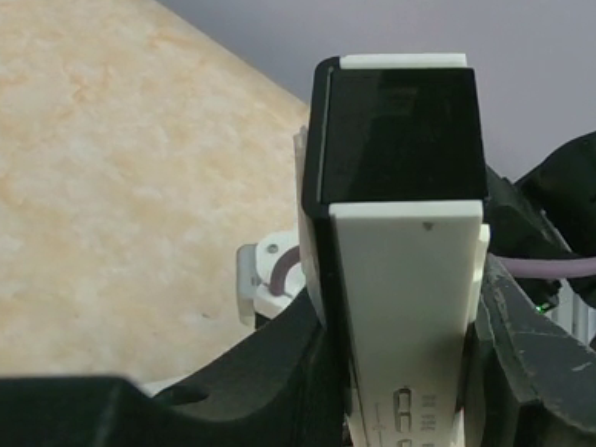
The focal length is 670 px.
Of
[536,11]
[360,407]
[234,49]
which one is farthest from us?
[234,49]

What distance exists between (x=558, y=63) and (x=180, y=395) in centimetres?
78.2

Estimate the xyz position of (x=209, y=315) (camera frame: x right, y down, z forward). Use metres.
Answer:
(-0.066, 0.072, 0.548)

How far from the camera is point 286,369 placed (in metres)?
0.085

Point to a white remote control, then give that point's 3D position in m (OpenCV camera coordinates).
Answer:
[410, 337], at (0.018, 0.018, 0.102)

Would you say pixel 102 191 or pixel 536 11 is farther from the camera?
pixel 536 11

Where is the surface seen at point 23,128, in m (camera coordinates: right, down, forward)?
(-0.228, -0.082, 0.606)

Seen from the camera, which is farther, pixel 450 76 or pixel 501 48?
pixel 501 48

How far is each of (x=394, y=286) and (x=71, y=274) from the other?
0.465 meters

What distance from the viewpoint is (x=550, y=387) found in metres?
0.073

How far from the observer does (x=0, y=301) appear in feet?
1.586

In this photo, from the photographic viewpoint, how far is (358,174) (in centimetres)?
8.3

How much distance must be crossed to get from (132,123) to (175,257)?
0.546ft

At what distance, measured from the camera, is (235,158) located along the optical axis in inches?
27.66

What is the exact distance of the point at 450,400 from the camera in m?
0.120

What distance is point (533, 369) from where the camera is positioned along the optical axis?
0.080m

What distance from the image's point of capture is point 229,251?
60.7 centimetres

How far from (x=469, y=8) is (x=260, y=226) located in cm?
37.3
